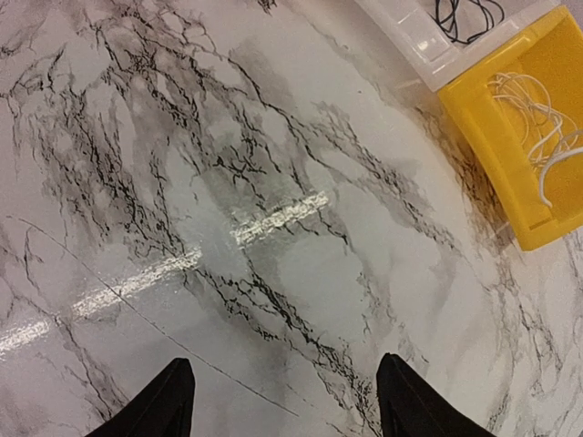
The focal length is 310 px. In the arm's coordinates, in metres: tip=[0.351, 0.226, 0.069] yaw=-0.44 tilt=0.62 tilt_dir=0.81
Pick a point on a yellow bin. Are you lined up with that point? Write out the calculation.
Yellow bin: pixel (495, 136)
Where the gripper would land if lowered vertically: (261, 334)
Gap right in the image ≈ 0.129 m
Gap up in the image ≈ 0.104 m
Image right, in the arm's axes = (cos(yaw), sin(yaw)) = (cos(-0.44), sin(-0.44)) = (0.905, -0.426)
Image up, in the arm's axes = (-sin(yaw), cos(yaw)) = (0.426, 0.905)
Move = gap right * image right + gap up * image up = 0.129 * (0.905, -0.426) + 0.104 * (0.426, 0.905) = (0.161, 0.039) m
Target = tip + move = (0.351, 0.226) + (0.161, 0.039) = (0.512, 0.265) m
Length of the move = sqrt(0.161^2 + 0.039^2) = 0.166 m
Lined up (within 0.02 m)? 0.166 >= 0.02, so no
